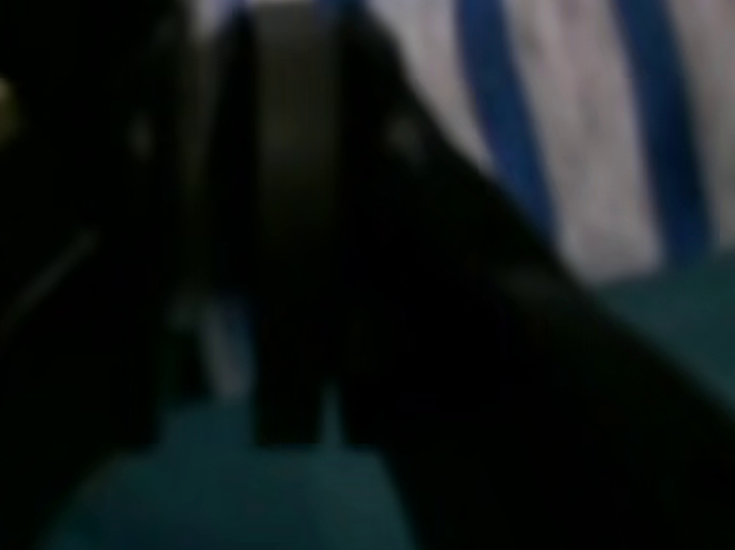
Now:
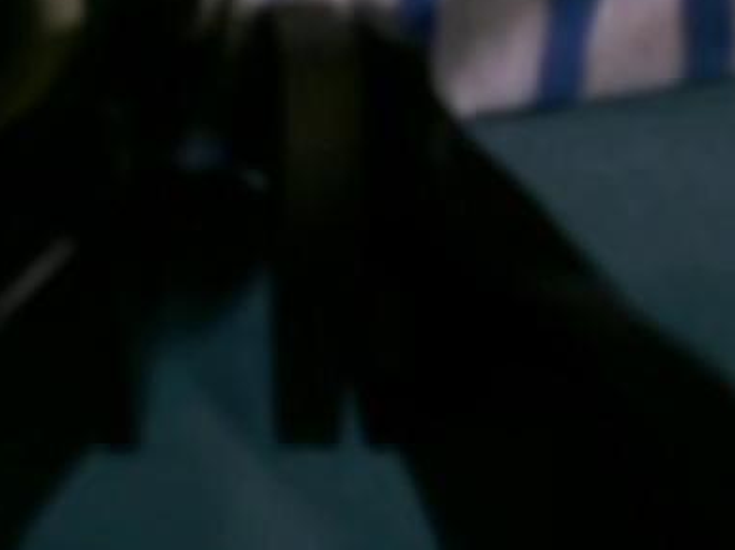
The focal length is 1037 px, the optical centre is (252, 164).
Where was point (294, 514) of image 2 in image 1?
out of view
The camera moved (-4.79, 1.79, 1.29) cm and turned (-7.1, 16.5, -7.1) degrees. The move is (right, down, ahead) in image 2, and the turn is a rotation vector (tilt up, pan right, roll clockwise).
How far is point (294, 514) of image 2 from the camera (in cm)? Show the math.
Same point in image 1: out of view, so can't triangulate
Estimated depth ≈ 13.1 cm
